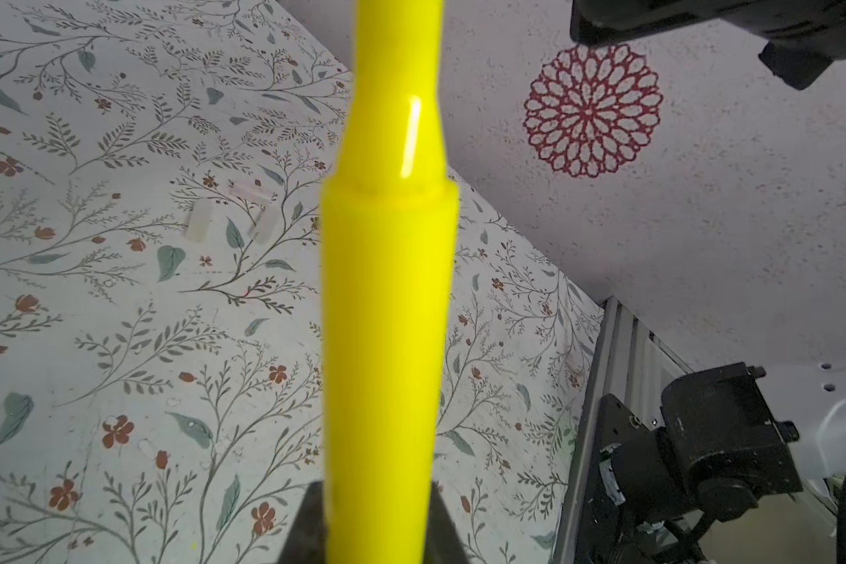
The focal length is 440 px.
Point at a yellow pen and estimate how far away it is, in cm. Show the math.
Position in the image: (388, 197)
Opposite edges: (322, 254), (453, 254)
Size in pixels = 453 - 322 = 131 px
Actual size: about 1.4 cm
Distance from the camera = focal length * actual size / size in pixels = 440 * 1.4 / 131 = 4.7 cm
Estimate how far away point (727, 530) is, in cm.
46.0
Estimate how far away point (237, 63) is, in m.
0.551
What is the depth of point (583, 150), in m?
0.621
